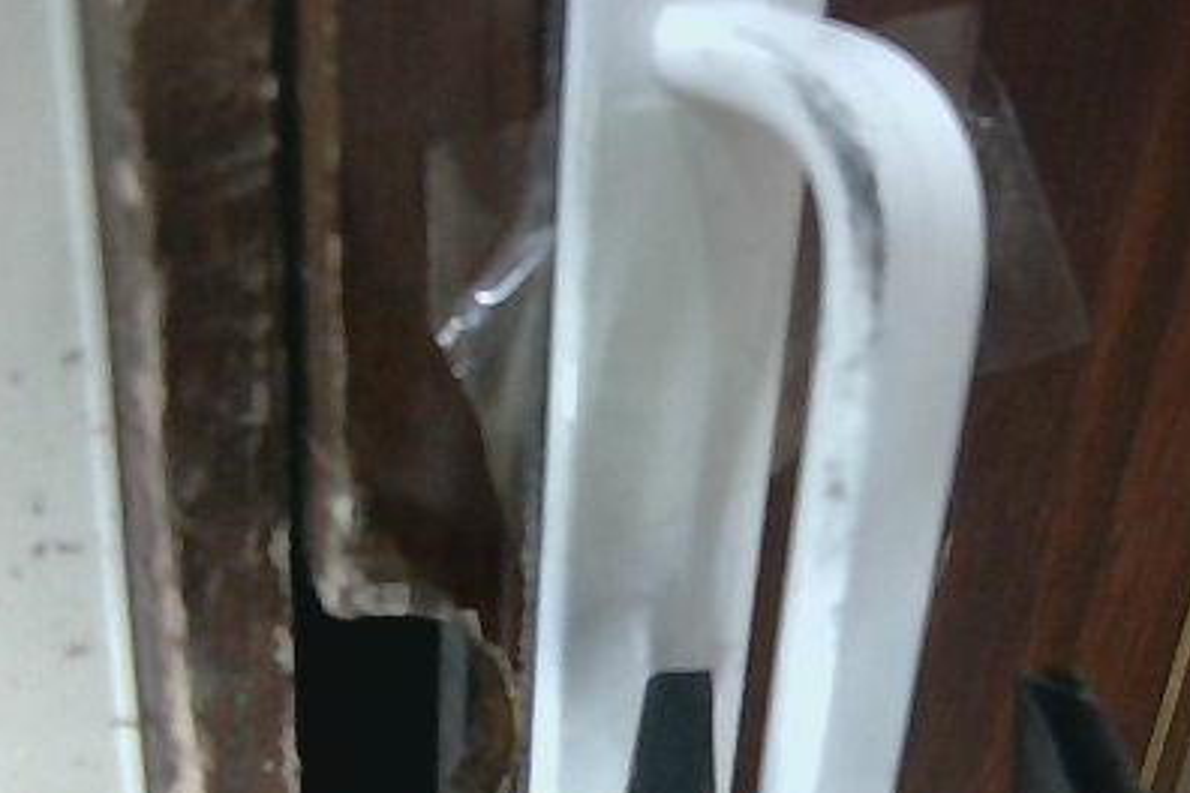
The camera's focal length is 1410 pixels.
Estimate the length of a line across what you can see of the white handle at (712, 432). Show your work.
Physical size ≈ 3.9 cm
Opposite edges: (549, 424), (957, 445)
Size in pixels = sqrt((957 - 549)^2 + (445 - 424)^2) = 409 px
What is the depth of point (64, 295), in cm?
11.6
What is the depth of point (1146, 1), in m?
0.184
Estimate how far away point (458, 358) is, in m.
0.129
